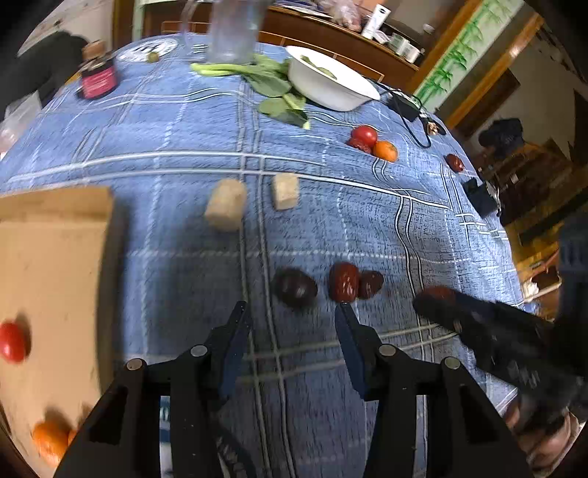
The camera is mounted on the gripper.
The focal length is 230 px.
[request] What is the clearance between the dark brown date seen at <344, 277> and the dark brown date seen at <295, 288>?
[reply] 1.5 cm
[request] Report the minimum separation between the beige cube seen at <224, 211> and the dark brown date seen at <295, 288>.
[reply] 3.9 cm
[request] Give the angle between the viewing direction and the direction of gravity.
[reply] 32°
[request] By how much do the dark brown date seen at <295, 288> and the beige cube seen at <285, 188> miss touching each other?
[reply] 4.8 cm
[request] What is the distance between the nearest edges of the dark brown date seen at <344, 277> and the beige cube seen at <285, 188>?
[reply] 5.3 cm
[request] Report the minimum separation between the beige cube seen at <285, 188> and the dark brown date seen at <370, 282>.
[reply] 7.1 cm
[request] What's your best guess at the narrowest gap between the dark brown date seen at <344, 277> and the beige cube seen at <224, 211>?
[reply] 7.0 cm
